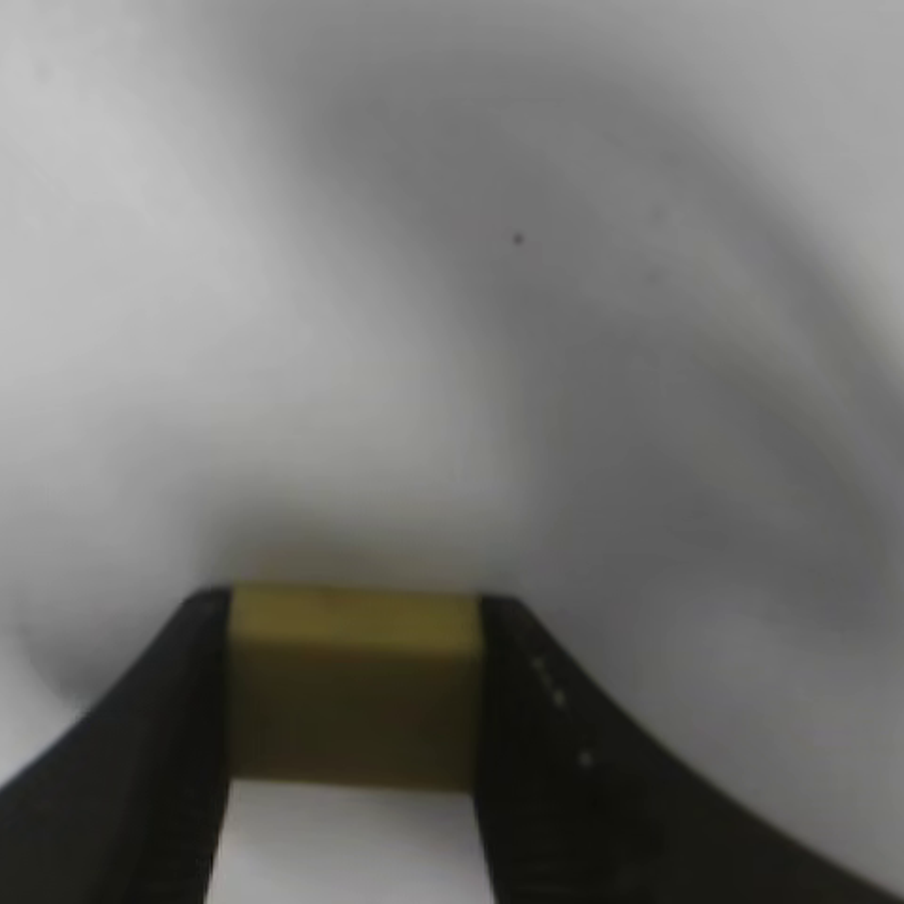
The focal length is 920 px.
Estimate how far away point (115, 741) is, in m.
0.08
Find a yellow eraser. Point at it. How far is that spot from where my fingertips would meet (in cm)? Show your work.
Where the fingertips would meet: at (352, 693), depth: about 12.0 cm
Yellow eraser: at (355, 686), depth: about 10.1 cm
Ahead = object depth - fingertip depth = 10.1 - 12.0 = -1.9 cm
Right of the fingertips: about 0.0 cm
Down from the fingertips: about -0.6 cm
Total distance = sqrt(ahead^2 + right^2 + down^2) = sqrt((-1.9)^2 + 0.0^2 + (-0.6)^2) = 2.0 cm
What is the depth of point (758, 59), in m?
0.09
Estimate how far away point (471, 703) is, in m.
0.10
